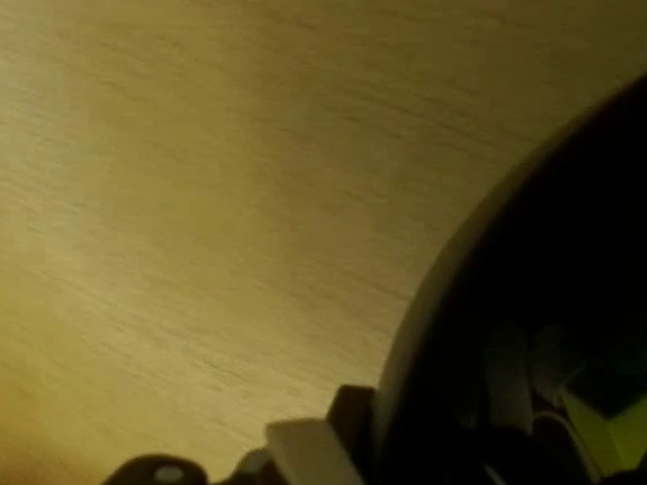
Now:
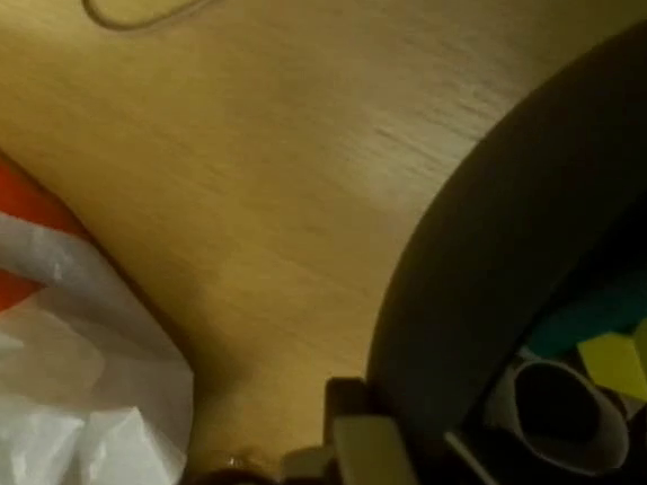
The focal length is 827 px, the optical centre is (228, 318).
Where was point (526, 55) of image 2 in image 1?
out of view
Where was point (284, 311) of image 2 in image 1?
out of view
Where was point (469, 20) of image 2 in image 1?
out of view
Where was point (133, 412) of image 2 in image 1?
out of view
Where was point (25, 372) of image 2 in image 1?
out of view
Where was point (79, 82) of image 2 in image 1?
out of view
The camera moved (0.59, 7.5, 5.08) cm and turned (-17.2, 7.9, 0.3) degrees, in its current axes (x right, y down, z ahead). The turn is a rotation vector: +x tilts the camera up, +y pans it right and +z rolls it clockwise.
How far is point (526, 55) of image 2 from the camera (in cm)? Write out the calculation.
Same point in image 1: out of view, so can't triangulate
Estimated depth ≈ 22.8 cm
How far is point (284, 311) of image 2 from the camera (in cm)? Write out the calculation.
Same point in image 1: out of view, so can't triangulate
Estimated depth ≈ 32.9 cm
